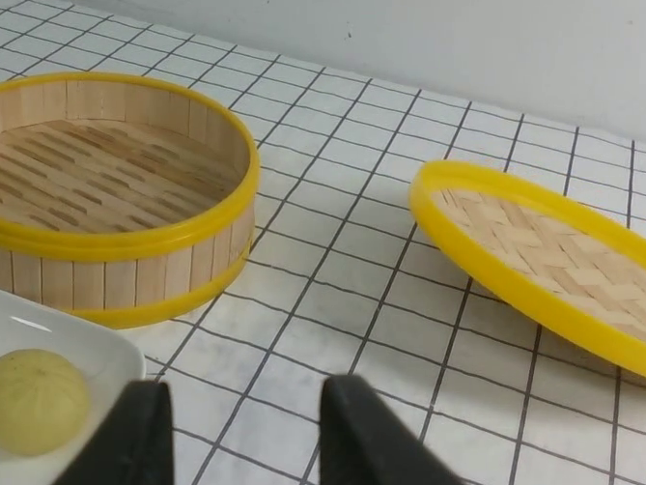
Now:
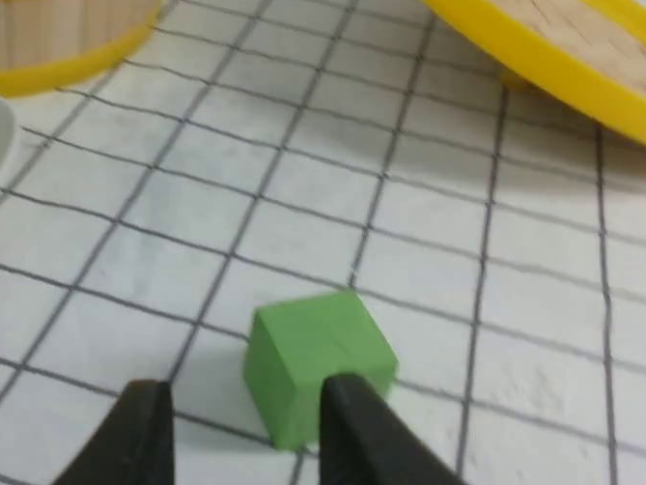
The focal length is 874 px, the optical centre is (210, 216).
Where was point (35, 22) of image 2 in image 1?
[157, 274]
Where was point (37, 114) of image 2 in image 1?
[155, 342]
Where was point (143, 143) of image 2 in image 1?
[236, 371]
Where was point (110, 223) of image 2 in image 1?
[211, 446]
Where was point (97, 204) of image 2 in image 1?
[201, 428]
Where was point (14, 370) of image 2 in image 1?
out of view
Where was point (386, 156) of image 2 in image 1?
[434, 391]
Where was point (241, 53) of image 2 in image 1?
[317, 285]
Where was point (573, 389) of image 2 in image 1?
out of view
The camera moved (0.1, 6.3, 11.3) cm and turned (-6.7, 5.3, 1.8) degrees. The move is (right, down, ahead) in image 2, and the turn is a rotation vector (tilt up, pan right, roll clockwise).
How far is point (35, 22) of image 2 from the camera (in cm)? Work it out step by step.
In image 1: (157, 274)
Lens distortion: small
With the camera's turn undone = (157, 274) rotated by (6.7, -5.3, -1.8) degrees = (75, 175)
Parallax in y = 175 - 22 = 153 px
Pixels from centre = 175 - 216 = -41 px
Depth = (focal length · move down - pixels from centre · move ahead) / parallax = (874 · 6.3 - (-41) · 11.3) / 153 = (5506.2 - (-463.3)) / 153 = 5969.5 / 153 = 39.0 cm
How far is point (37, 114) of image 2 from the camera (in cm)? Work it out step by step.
In image 1: (155, 342)
Lens distortion: small
With the camera's turn undone = (155, 342) rotated by (6.7, -5.3, -1.8) degrees = (76, 243)
Parallax in y = 243 - 114 = 129 px
Pixels from centre = 243 - 216 = 27 px
Depth = (focal length · move down - pixels from centre · move ahead) / parallax = (874 · 6.3 - 27 · 11.3) / 129 = (5506.2 - 305.1) / 129 = 5201.1 / 129 = 40.3 cm
